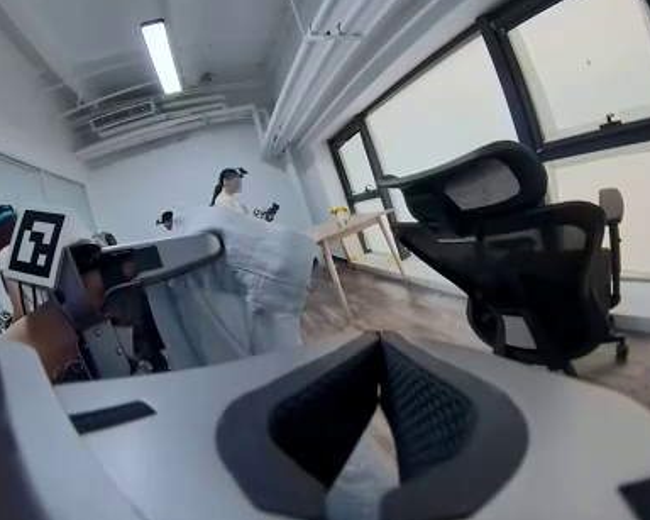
### Please compute the straight-line distance between pixel (244,63) and pixel (388,249).
[a] 269.8 inches [b] 130.8 inches [c] 556.6 inches [d] 63.4 inches
b

### Answer this for the image: pixel (388,249) closer to the camera than pixel (584,244)?
[a] No [b] Yes
a

### Camera-to-pixel (503,46) range?
[a] 33.8 inches [b] 238.8 inches [c] 124.4 inches [d] 64.8 inches
a

